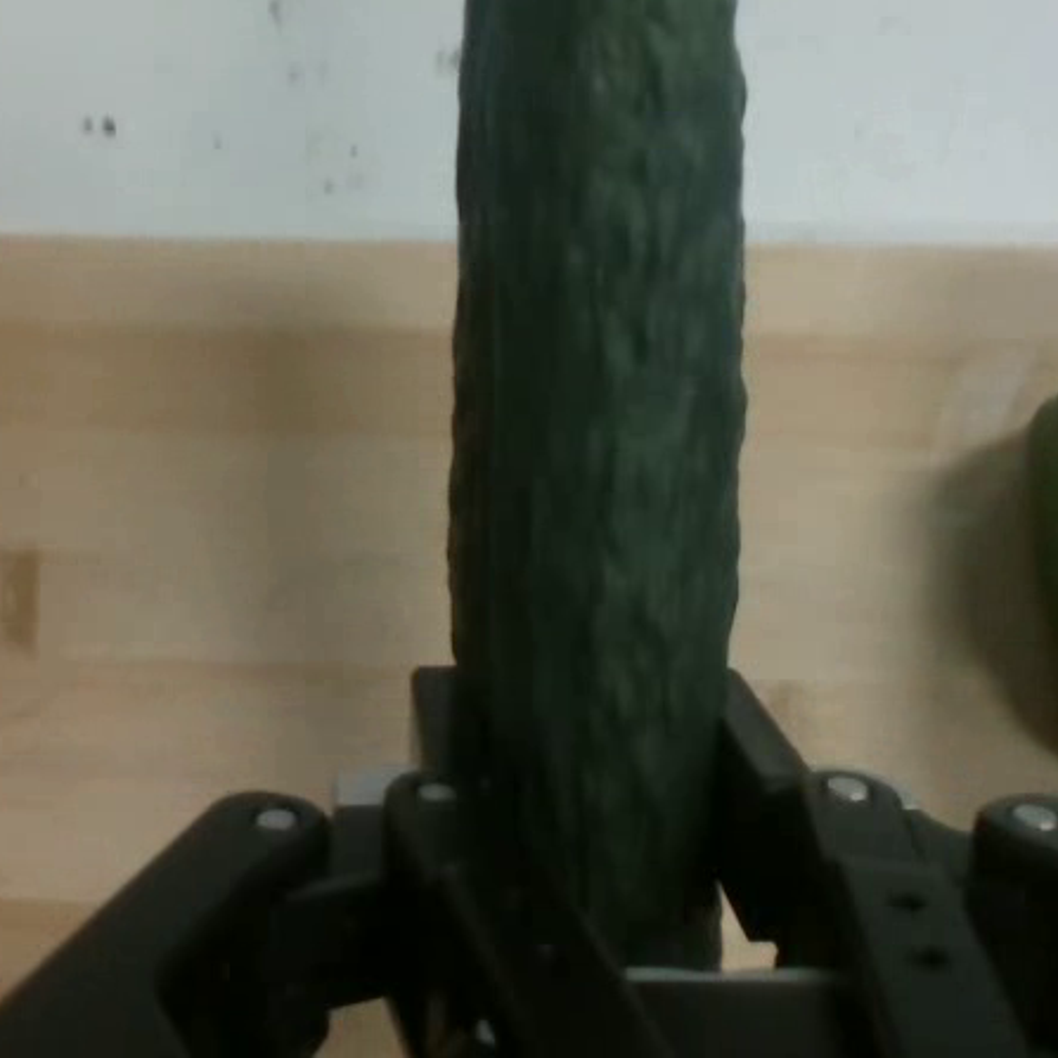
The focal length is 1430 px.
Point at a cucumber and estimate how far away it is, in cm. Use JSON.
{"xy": [597, 318], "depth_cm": 14.6}
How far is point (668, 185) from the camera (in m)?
0.146
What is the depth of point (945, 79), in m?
0.319
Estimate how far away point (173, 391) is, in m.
0.304
